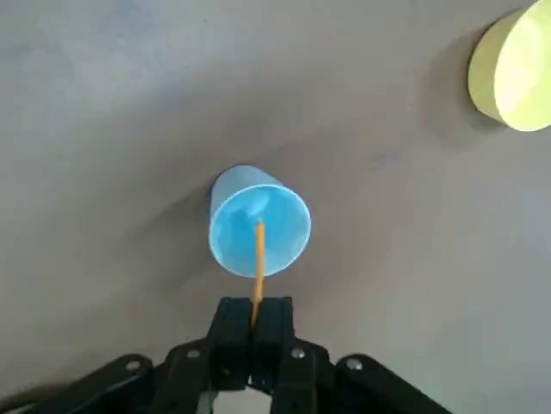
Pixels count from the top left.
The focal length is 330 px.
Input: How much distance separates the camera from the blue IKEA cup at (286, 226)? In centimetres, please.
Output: 28.1 centimetres
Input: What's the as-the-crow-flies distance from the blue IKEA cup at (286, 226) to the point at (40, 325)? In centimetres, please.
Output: 24.6 centimetres
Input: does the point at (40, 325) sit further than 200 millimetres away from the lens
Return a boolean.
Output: true
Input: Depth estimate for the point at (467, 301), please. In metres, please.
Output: 0.468 metres
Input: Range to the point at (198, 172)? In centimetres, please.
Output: 29.6 centimetres
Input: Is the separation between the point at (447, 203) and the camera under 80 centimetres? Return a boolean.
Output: true
